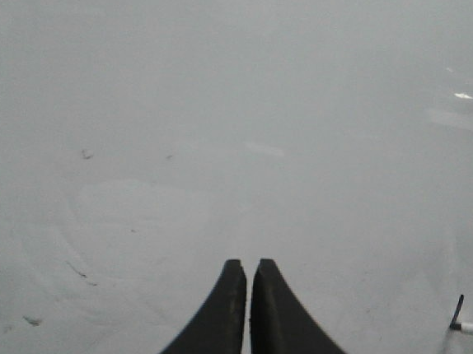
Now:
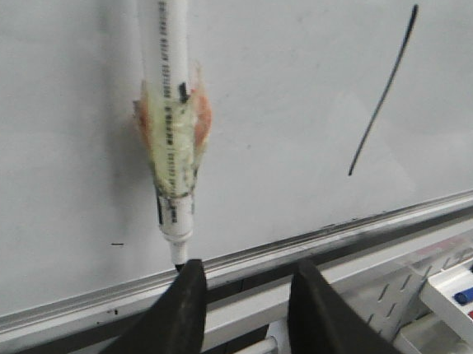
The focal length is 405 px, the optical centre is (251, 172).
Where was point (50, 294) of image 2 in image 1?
out of view
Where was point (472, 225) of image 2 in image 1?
out of view
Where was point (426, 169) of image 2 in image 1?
out of view
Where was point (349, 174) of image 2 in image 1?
out of view
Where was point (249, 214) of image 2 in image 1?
out of view
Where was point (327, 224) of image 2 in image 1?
out of view
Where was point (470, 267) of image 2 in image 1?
out of view
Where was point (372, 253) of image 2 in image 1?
out of view
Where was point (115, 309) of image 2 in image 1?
out of view
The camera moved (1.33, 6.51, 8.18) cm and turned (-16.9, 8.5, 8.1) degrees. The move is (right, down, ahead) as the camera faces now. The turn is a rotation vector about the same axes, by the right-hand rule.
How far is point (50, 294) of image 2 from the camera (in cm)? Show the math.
Match in image 1: out of view, so can't triangulate
Depth by eye: about 17.9 cm
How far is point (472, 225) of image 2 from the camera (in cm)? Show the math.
Match in image 1: out of view, so can't triangulate
Depth by eye: about 46.8 cm
